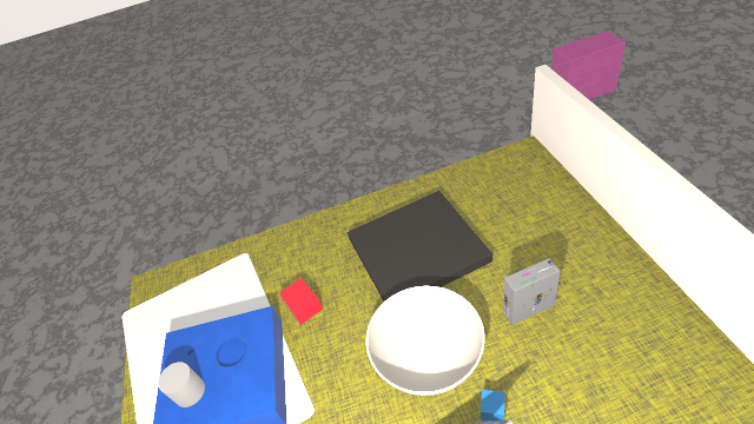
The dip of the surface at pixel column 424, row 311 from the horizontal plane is 47°.
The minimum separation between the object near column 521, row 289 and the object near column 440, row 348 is 5cm.
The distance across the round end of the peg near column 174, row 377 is 4cm.
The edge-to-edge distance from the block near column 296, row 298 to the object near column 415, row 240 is 9cm.
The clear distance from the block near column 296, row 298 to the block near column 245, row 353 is 2cm.
